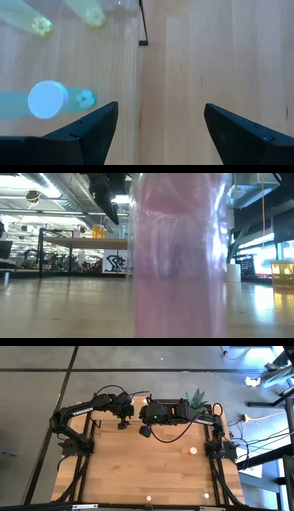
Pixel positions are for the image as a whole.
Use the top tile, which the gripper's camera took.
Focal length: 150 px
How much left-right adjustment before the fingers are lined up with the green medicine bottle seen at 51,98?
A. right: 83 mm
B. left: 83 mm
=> B
